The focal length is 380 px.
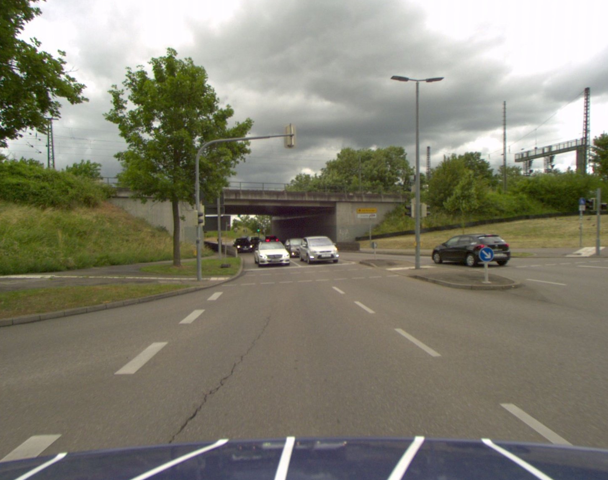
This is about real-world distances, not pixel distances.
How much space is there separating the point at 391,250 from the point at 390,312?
25.0 meters

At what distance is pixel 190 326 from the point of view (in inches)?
307

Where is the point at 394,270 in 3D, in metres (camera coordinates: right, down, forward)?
(4.36, 1.49, 18.77)

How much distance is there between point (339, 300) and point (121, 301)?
607cm

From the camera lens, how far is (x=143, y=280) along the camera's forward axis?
15.3 meters

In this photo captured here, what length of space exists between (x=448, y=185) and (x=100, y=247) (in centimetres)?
3410

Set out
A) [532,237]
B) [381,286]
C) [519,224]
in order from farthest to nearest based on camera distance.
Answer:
[519,224], [532,237], [381,286]

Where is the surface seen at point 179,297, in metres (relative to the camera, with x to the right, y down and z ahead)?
(-3.94, 1.80, 11.77)

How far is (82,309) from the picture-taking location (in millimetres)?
9229

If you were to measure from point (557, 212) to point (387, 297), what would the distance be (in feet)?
145

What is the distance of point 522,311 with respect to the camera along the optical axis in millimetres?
8313

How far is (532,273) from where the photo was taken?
15145mm

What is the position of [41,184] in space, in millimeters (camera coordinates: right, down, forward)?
(-19179, -4004, 27152)

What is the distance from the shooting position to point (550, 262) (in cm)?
1868

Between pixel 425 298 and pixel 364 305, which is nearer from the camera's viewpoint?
pixel 364 305

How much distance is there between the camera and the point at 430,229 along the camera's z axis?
130ft

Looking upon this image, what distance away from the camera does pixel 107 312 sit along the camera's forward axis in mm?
9505

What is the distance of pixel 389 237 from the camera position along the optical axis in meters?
40.4

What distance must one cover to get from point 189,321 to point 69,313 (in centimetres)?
322

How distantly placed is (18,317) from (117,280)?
6552 mm

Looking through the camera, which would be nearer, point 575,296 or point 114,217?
point 575,296

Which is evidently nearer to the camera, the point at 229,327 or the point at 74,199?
the point at 229,327

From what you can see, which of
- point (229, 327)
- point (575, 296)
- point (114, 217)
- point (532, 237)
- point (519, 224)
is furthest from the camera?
point (519, 224)
